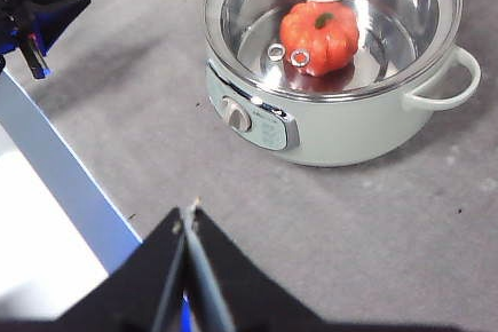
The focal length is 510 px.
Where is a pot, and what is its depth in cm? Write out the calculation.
Pixel: (346, 116)
Opposite edges: (206, 70), (461, 8)
Apparent span = sqrt((461 - 206)**2 + (70 - 8)**2) = 262 px
Physical span ~ 23.5 cm
Depth = focal length * physical span / apparent span = 510 * 23.5 / 262 = 45.7 cm
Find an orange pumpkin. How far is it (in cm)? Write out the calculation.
Pixel: (318, 31)
Opposite edges: (279, 38), (357, 38)
Apparent span = 357 - 279 = 78 px
Physical span ~ 7.8 cm
Depth = focal length * physical span / apparent span = 510 * 7.8 / 78 = 51.0 cm
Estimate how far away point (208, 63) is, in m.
0.518
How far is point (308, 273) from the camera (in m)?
0.493
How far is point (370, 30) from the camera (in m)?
0.588
